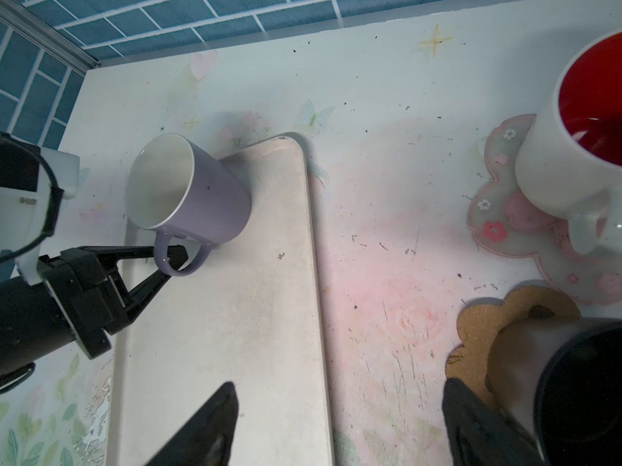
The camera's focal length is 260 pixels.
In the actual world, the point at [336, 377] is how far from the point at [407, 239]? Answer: About 0.136 meters apart.
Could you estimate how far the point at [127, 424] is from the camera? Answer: About 0.324 meters.
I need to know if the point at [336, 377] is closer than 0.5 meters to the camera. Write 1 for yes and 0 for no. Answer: 1
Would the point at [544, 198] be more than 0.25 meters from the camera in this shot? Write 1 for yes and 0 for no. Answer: 0
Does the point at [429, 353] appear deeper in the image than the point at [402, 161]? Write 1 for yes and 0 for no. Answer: 0
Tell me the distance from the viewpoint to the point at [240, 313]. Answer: Depth: 0.294 meters.
